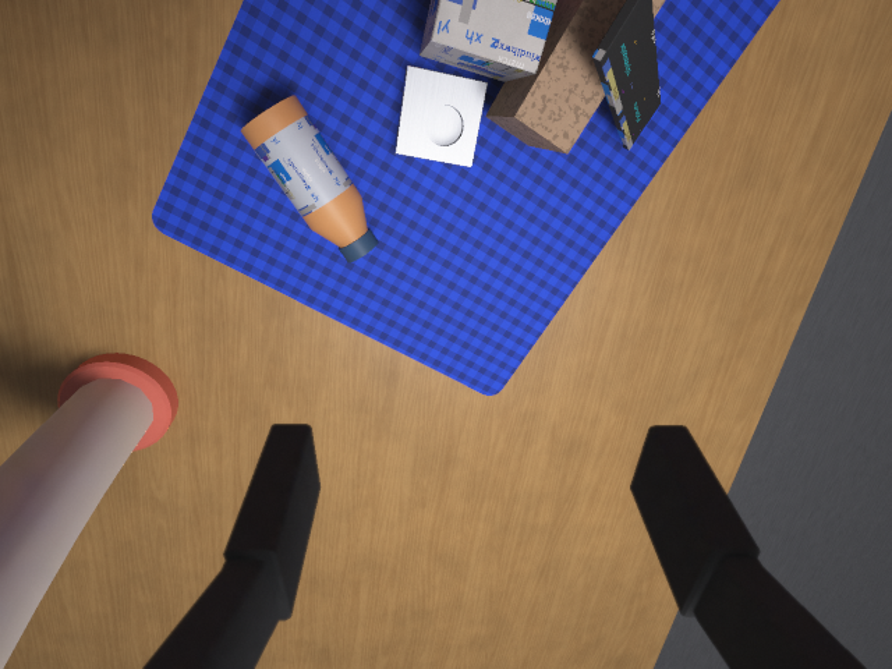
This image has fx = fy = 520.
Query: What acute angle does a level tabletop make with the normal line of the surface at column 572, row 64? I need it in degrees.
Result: Approximately 90°
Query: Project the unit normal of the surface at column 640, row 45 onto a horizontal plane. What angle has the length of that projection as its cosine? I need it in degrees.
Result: Approximately 37°
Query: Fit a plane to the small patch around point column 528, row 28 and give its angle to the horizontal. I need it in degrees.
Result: Approximately 0°
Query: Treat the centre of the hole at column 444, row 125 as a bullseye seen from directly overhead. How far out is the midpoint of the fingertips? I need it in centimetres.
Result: Approximately 6.5 cm
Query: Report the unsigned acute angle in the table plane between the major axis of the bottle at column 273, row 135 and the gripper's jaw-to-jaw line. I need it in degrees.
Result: Approximately 58°
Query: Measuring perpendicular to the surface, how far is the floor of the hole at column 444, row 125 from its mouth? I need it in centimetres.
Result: Approximately 0.9 cm
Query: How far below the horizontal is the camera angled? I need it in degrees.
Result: Approximately 66°
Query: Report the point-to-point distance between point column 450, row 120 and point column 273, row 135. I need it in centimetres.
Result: Approximately 13.4 cm
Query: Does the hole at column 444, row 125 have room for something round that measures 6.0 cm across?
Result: No
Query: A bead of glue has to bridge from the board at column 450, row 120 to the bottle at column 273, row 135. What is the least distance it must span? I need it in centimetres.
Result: Approximately 4.0 cm
